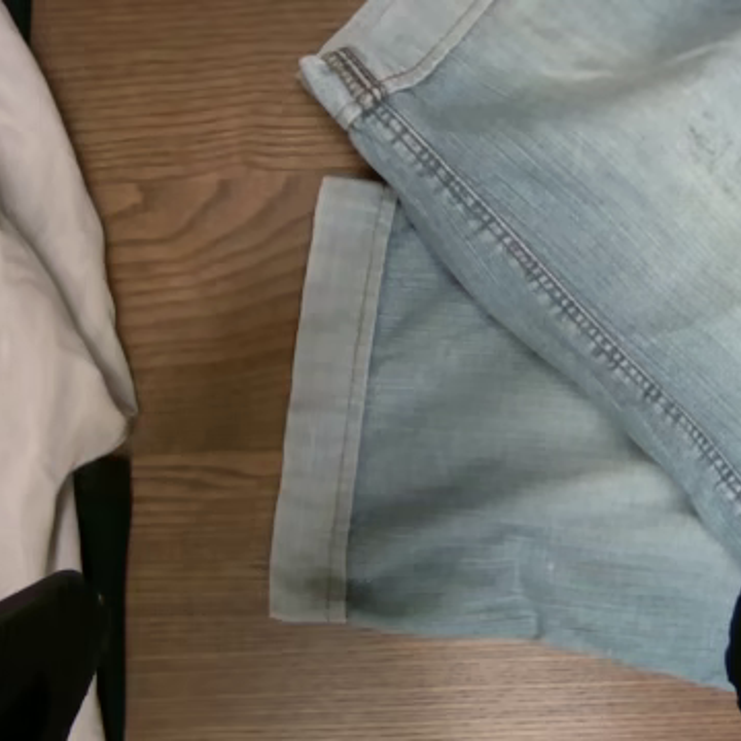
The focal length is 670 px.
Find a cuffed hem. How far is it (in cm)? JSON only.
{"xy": [357, 204], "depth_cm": 29.6}
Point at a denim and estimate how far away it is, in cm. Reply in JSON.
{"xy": [735, 192], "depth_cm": 29.6}
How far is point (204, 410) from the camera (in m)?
0.305
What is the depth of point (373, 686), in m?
0.319
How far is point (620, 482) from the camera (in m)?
0.309
